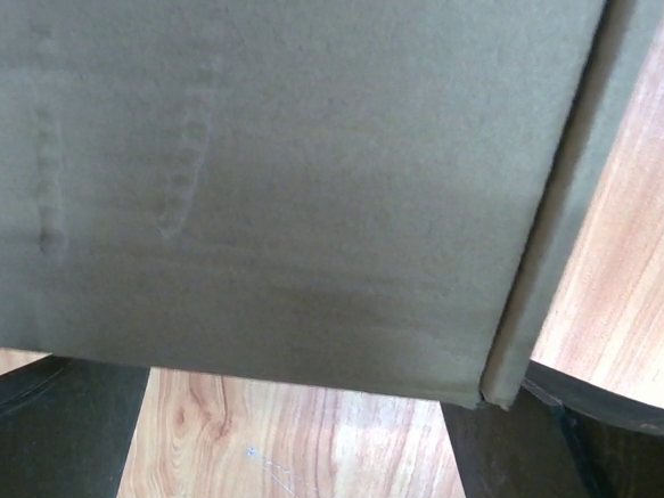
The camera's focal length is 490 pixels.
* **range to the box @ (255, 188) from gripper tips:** 3.3 inches
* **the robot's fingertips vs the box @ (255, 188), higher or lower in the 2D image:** lower
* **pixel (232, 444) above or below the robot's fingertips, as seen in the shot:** below
